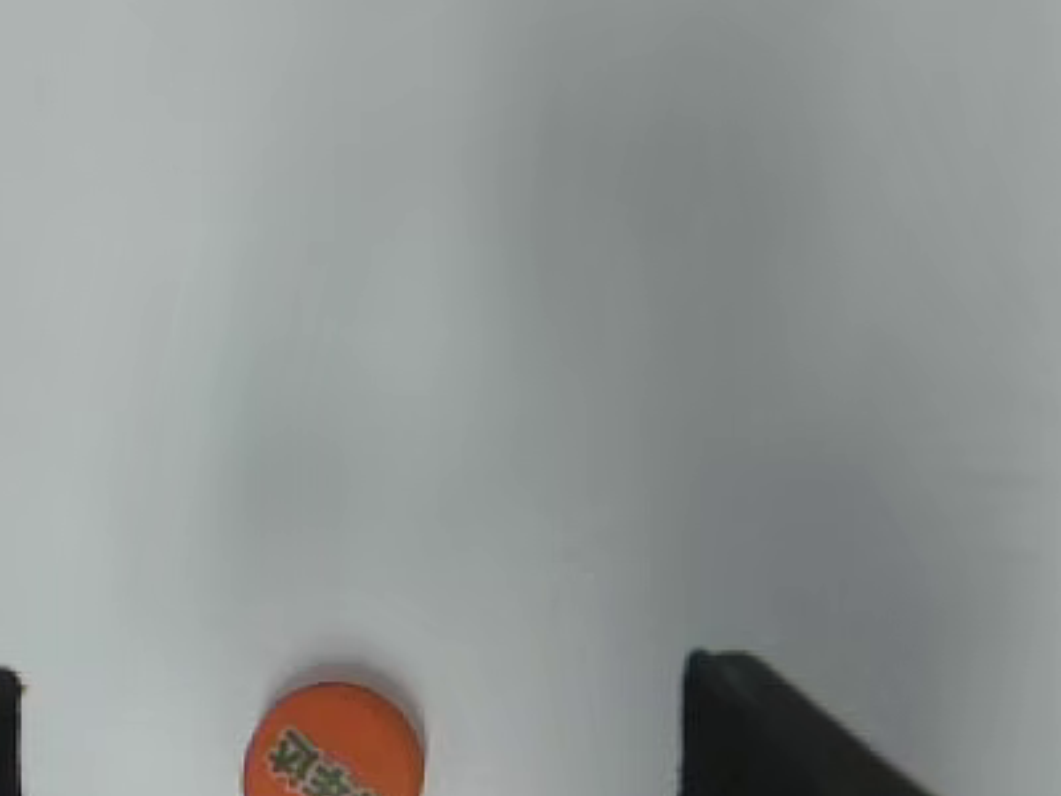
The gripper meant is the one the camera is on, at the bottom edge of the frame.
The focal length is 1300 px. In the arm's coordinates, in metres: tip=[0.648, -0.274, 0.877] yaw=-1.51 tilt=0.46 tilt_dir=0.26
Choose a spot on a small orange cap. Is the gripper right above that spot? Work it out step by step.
Small orange cap: at (335, 770)
Where the gripper would land: (398, 658)
Error right in the picture ≈ -0.010 m
Error up in the picture ≈ -0.015 m
Picture right, in the arm's axes = (cos(yaw), sin(yaw)) = (cos(-1.51), sin(-1.51)) = (0.061, -0.998)
Picture up, in the arm's axes = (-sin(yaw), cos(yaw)) = (0.998, 0.061)
Move = error right × picture right + error up × picture up = -0.010 × (0.061, -0.998) + (-0.015) × (0.998, 0.061) = (-0.016, 0.009) m
New position = tip + move = (0.648, -0.274) + (-0.016, 0.009) = (0.632, -0.265) m
Distance to move = √((-0.016)² + 0.009²) = 0.018 m
Lined up (within 0.02 m)? 0.018 < 0.02, so yes
